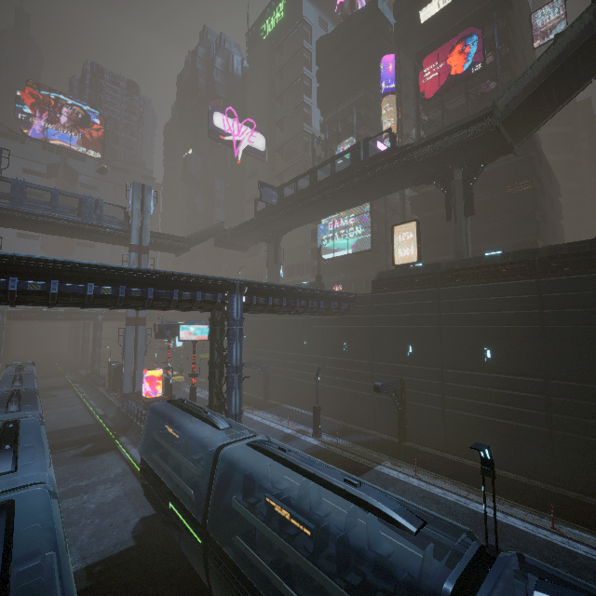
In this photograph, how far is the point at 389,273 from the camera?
26.5 m

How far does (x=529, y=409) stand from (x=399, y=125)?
117 feet

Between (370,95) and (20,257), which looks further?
(370,95)

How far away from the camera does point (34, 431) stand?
46.6 feet

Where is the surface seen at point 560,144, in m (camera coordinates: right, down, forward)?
(54.24, -31.70, 61.66)

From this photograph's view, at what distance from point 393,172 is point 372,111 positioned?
2406 centimetres

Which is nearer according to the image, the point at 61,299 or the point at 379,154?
the point at 61,299

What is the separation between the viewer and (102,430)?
29219 millimetres

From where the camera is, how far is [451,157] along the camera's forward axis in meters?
25.1

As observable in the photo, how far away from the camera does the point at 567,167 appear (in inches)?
2409

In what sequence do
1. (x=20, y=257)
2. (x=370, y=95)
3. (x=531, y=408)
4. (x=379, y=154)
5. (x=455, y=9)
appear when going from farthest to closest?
1. (x=370, y=95)
2. (x=455, y=9)
3. (x=379, y=154)
4. (x=531, y=408)
5. (x=20, y=257)

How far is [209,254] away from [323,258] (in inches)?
1747

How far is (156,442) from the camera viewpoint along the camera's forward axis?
17.0 meters

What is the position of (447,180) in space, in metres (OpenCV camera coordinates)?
(13.02, -10.27, 25.97)

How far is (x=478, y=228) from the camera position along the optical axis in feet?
104

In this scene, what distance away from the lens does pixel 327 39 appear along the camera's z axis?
48.5m

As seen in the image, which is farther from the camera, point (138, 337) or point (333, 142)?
point (333, 142)

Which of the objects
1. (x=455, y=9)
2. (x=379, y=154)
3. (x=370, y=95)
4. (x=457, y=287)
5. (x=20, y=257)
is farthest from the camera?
(x=370, y=95)

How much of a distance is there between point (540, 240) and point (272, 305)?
26.6 metres

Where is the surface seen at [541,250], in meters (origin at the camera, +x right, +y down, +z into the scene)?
(15.41, -2.98, 18.86)

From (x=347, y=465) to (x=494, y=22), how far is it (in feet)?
139

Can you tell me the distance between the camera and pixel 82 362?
66375 mm

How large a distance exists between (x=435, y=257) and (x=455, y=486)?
23341 millimetres
